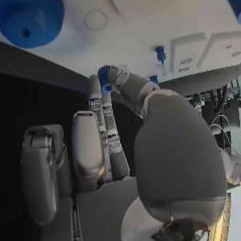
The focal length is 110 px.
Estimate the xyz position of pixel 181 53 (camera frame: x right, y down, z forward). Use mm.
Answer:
(98, -88, 145)

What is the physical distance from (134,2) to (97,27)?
0.152ft

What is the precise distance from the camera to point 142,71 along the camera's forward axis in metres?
0.215

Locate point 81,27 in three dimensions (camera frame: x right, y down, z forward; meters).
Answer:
(-0.042, -0.076, 0.094)

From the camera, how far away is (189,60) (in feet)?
0.548

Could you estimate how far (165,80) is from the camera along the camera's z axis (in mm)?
285

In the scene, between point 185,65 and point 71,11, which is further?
point 185,65

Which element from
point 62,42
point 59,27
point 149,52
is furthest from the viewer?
point 149,52

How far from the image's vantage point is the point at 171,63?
0.185m

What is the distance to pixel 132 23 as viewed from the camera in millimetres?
98

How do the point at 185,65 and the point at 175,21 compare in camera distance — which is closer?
the point at 175,21

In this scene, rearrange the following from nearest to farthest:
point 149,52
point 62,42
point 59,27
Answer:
point 59,27, point 62,42, point 149,52

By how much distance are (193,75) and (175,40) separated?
19.5cm

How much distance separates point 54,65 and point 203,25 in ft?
0.709

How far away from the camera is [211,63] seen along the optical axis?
0.174 meters

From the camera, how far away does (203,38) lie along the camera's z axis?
109 mm

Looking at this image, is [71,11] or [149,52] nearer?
[71,11]

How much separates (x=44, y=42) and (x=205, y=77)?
1.329 ft

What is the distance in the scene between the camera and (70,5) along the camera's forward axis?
0.221 feet

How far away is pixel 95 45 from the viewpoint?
125 mm

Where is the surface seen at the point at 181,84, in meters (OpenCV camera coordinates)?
(0.211, -0.101, 0.329)

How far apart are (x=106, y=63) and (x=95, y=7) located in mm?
93
